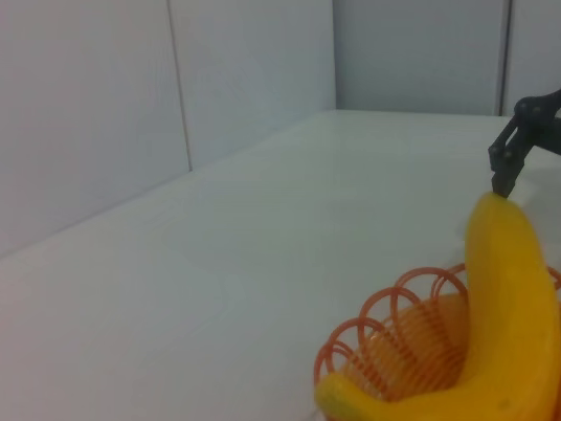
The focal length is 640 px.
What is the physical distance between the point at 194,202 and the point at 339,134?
296 mm

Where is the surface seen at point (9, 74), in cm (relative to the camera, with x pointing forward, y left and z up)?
(55.3, 23.2, 11.6)

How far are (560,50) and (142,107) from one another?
1.909 feet

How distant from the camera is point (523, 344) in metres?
0.28

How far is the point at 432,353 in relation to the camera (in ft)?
1.12

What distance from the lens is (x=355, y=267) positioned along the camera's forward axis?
50.2cm

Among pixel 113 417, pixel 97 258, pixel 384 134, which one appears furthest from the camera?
pixel 384 134

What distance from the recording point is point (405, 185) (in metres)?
0.67

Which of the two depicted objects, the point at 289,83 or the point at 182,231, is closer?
the point at 182,231

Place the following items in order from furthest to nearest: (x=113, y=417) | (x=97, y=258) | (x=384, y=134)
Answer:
(x=384, y=134)
(x=97, y=258)
(x=113, y=417)

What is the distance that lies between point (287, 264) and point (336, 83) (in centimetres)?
63.6

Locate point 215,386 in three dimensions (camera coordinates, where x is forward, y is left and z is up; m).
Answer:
(0.371, 0.038, -0.103)

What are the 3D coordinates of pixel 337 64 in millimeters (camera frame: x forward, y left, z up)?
(1080, -96, 245)

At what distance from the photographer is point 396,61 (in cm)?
102.6

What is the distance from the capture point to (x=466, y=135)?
0.83 meters

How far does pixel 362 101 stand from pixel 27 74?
0.63 metres

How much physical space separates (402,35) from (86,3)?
1.791ft

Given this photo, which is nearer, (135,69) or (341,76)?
(135,69)

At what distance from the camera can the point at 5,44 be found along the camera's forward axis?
54.6 centimetres

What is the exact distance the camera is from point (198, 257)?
545 mm

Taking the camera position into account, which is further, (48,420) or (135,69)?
(135,69)

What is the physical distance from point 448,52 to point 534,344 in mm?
769

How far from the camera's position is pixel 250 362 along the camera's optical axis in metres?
0.39
